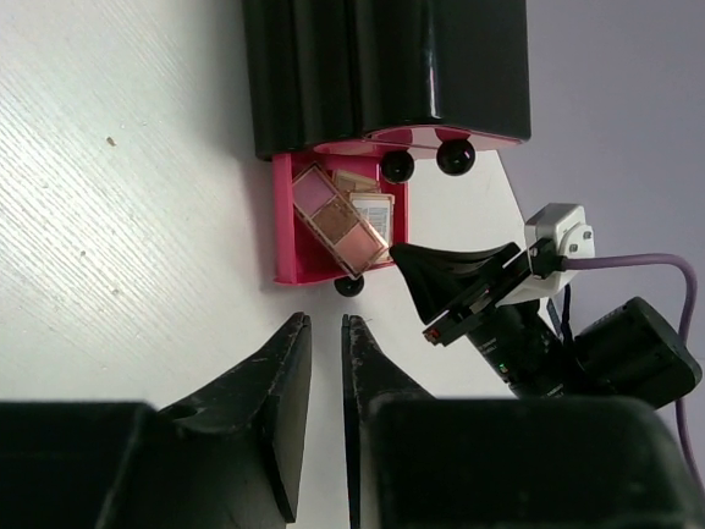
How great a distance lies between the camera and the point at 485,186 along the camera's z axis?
756 mm

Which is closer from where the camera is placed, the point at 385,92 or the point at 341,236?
the point at 385,92

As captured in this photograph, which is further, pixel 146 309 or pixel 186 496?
pixel 146 309

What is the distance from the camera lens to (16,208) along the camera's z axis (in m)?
0.288

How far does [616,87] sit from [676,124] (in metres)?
0.091

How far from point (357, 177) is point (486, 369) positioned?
16.69 inches

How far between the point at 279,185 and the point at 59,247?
172mm

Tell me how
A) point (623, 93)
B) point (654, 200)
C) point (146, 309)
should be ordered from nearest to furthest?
point (146, 309) < point (623, 93) < point (654, 200)

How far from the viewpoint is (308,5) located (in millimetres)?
343

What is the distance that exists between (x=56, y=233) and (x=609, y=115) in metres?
0.674

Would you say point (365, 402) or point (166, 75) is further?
point (166, 75)

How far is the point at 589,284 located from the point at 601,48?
0.465m

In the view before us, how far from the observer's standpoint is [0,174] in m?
0.282

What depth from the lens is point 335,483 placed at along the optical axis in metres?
0.501

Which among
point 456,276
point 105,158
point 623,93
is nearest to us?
point 105,158

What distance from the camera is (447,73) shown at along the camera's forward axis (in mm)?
320

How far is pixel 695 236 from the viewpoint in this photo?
0.734 meters

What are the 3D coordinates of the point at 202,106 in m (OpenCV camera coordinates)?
(-0.121, -0.127, 0.384)

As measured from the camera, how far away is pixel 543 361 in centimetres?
36.2

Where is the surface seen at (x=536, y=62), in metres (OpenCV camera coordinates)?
(0.249, -0.272, 0.652)

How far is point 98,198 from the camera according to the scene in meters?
0.324

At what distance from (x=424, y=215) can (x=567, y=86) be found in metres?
0.269

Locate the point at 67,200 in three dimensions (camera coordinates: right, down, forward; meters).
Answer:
(-0.187, -0.042, 0.310)
